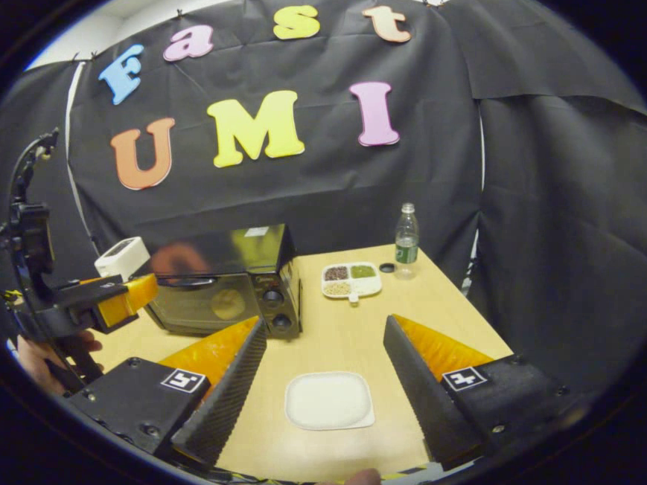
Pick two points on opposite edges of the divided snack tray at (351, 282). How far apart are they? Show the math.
Physical span ~ 15.0 cm
Edge pixels: (321, 282), (380, 282)
Span in the image = 380 - 321 = 59 px
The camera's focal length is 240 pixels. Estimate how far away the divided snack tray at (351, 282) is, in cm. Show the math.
Depth = focal length * physical span / span in the image = 240 * 15.0 / 59 = 61.0 cm
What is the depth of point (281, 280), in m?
0.38
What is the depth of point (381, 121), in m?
0.81
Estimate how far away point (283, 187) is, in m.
0.87
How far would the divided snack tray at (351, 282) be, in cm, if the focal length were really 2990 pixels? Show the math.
Depth = focal length * physical span / span in the image = 2990 * 15.0 / 59 = 760.2 cm
